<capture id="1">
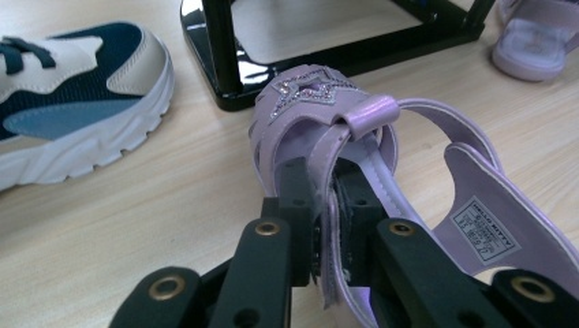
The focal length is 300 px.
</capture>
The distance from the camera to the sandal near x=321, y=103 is 11.1 cm.
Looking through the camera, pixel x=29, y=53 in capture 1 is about 15.2 cm away.
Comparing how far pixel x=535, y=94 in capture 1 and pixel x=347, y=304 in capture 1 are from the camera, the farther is pixel x=535, y=94 in capture 1.
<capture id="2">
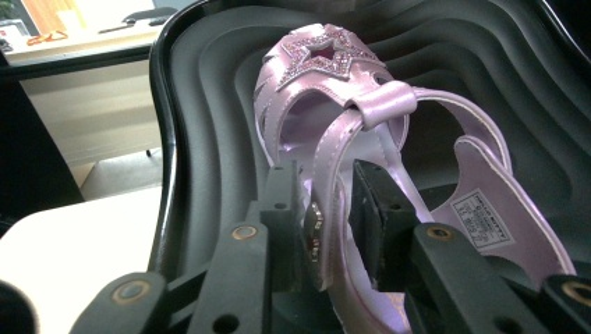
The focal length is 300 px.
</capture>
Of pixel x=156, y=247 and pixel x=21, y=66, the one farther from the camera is pixel x=21, y=66.
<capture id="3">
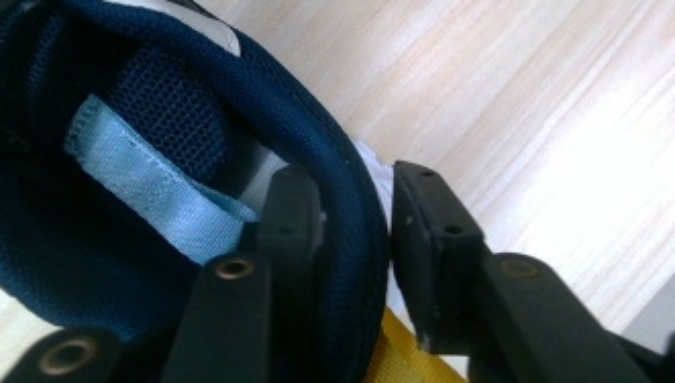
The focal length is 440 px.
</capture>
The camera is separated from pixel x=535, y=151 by 18.4 cm.
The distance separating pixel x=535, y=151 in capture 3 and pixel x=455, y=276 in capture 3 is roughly 12.6 cm.
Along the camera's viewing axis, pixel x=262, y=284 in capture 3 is 6.8 cm out.
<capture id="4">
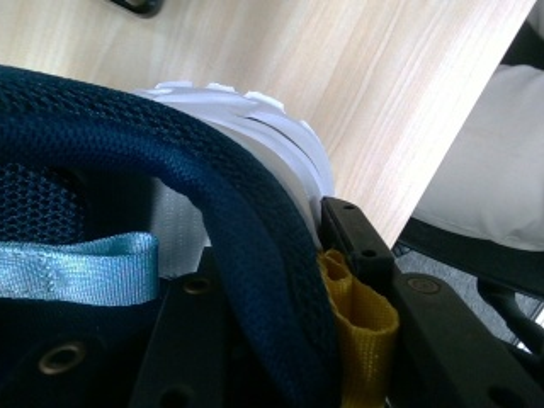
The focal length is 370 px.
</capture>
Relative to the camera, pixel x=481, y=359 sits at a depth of 5.5 cm.
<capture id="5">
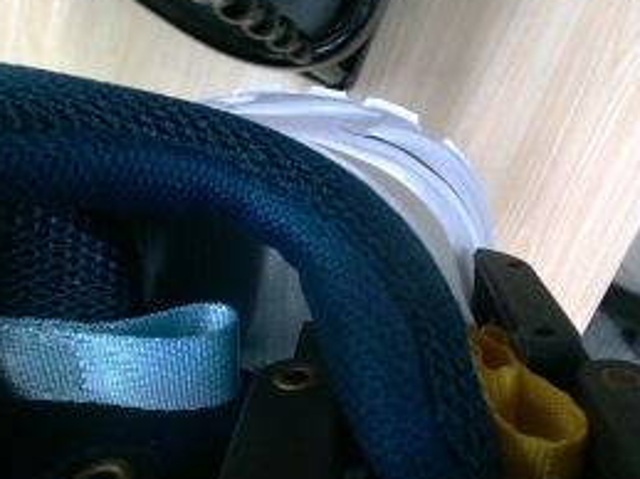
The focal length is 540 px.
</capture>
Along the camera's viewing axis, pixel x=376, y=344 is 6.4 cm out.
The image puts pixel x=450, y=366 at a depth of 6.4 cm.
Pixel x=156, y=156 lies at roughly 6.9 cm from the camera.
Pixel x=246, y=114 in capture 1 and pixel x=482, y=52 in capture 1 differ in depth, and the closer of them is pixel x=246, y=114 in capture 1.
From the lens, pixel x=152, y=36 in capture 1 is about 20.3 cm away.
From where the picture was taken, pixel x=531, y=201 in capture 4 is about 39.2 cm away.
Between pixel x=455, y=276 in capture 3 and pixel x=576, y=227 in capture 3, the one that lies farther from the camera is pixel x=576, y=227 in capture 3.
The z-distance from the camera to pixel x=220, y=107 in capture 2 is 18.6 cm.
